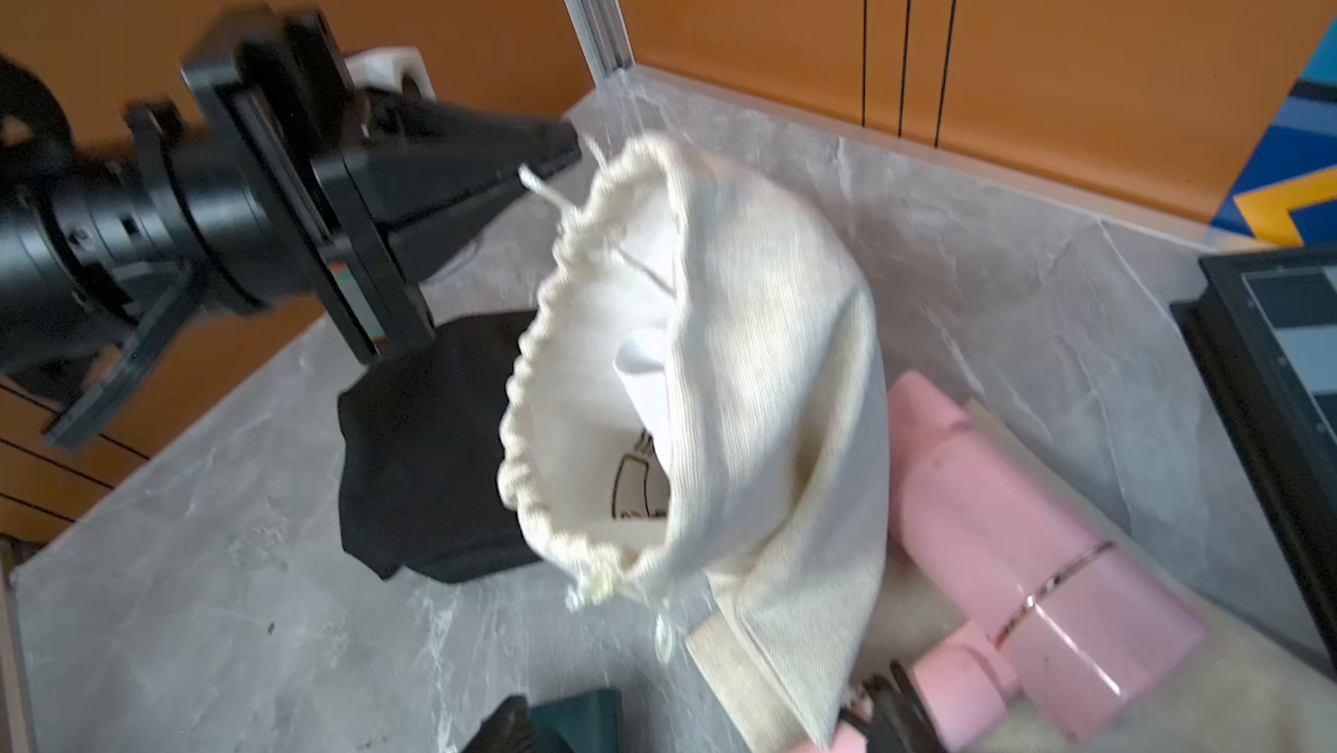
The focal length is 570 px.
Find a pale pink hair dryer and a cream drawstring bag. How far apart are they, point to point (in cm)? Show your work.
Pale pink hair dryer: pixel (1024, 555), depth ~ 22.7 cm
Cream drawstring bag: pixel (751, 328), depth ~ 17.0 cm
Offset across the image ~ 13.8 cm
Depth offset = 22.7 - 17.0 = 5.7 cm
Distance = sqrt(offset across the image**2 + depth offset**2) = sqrt(13.8**2 + 5.7**2) = 14.9 cm
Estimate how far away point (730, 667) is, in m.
0.291
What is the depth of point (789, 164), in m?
0.500
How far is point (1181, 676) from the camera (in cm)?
24.5
